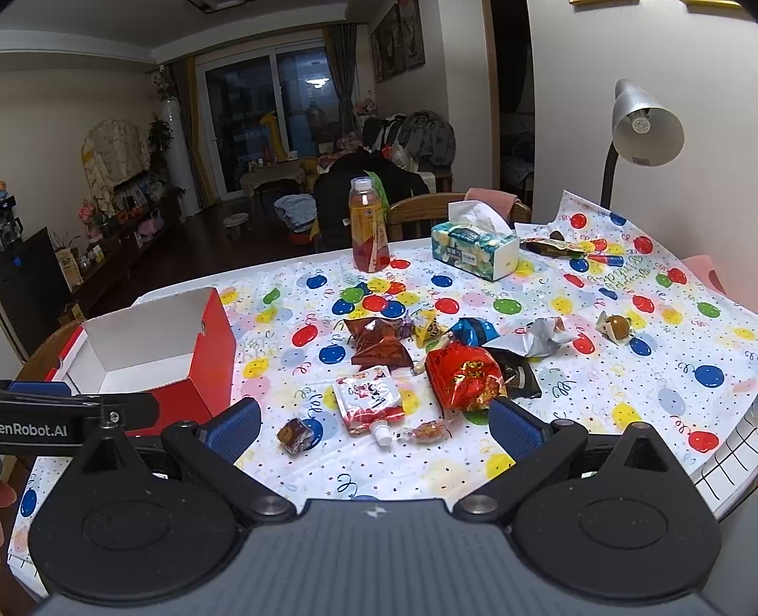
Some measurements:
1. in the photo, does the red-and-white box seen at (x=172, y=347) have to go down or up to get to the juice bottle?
up
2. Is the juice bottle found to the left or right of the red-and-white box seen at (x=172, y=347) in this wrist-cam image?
right
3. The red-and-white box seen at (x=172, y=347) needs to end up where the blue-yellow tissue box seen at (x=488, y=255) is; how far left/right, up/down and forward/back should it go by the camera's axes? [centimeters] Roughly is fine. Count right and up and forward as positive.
53, 16, 8
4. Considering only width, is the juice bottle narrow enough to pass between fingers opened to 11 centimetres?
Yes
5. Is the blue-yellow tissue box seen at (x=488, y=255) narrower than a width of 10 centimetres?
Yes
